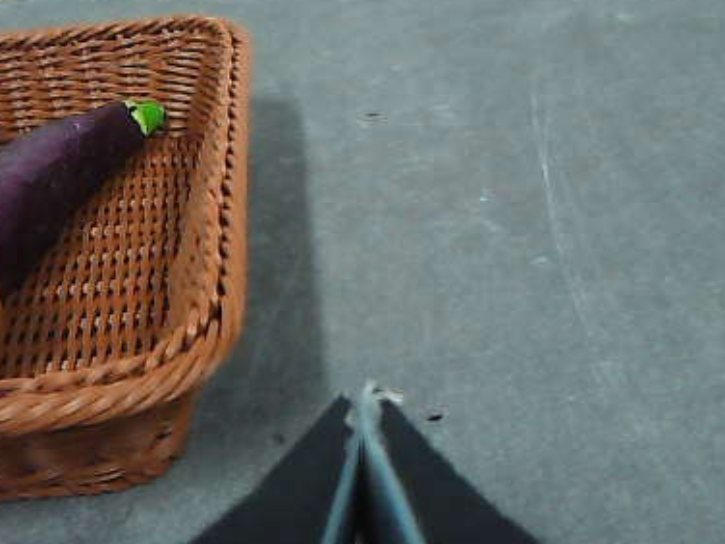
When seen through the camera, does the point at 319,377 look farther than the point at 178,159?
No

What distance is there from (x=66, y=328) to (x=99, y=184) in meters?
0.086

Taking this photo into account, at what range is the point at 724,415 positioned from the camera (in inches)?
11.31

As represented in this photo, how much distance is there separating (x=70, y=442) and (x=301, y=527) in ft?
0.585

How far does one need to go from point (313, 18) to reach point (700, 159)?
1.021 feet

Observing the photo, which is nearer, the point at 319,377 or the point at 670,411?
the point at 670,411

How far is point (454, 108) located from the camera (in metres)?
0.487

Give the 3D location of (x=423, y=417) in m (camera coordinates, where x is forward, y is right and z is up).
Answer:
(0.295, 0.021, -0.049)

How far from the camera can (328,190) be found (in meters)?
0.422

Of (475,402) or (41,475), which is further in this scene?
(475,402)

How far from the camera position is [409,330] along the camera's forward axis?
332 mm

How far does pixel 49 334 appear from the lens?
32.3 centimetres

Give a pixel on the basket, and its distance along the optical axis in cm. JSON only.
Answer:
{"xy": [197, 292], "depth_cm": 25.2}

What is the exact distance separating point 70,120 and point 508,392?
0.747ft

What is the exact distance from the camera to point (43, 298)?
342mm

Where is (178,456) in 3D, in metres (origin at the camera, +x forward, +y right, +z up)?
(0.283, -0.059, -0.059)

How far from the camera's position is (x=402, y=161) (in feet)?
1.449

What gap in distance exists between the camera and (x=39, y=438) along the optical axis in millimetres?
244
